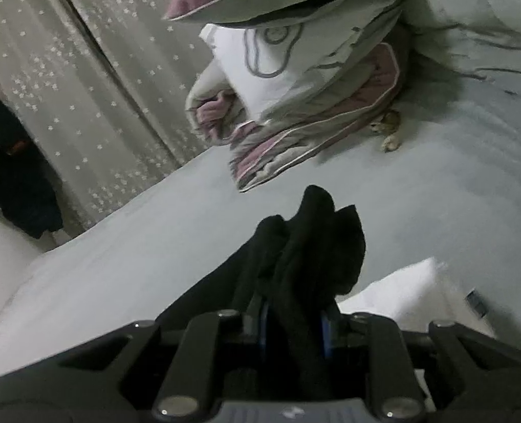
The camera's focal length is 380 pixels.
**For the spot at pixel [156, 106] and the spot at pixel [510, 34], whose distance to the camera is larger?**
The spot at pixel [156, 106]

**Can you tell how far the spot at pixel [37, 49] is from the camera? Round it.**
7 feet

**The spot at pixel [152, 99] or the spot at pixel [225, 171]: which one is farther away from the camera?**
The spot at pixel [152, 99]

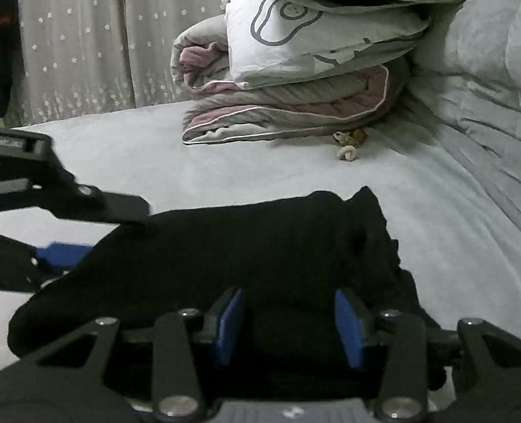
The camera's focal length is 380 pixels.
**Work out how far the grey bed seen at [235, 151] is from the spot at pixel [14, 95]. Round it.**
8 feet

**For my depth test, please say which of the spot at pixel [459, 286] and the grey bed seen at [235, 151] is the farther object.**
The grey bed seen at [235, 151]

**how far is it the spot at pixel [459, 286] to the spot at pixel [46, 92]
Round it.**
9 feet

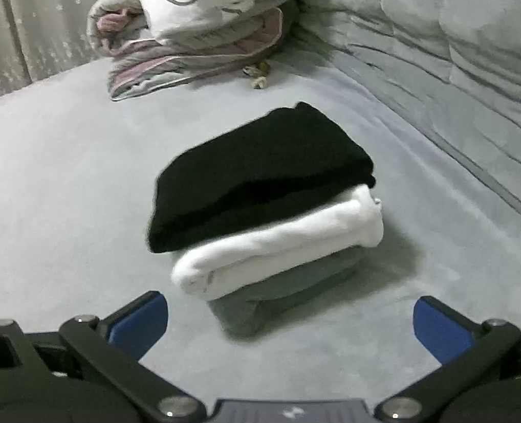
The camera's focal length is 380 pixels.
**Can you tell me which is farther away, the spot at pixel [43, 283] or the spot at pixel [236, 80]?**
The spot at pixel [236, 80]

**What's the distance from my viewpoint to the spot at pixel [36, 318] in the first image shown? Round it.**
3 feet

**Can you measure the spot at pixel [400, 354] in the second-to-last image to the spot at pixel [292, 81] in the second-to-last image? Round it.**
2 feet

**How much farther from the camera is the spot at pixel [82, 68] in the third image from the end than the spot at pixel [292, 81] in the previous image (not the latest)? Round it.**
5 feet

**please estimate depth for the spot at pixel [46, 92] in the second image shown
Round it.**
7 feet

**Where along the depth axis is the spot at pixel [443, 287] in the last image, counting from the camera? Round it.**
1 foot

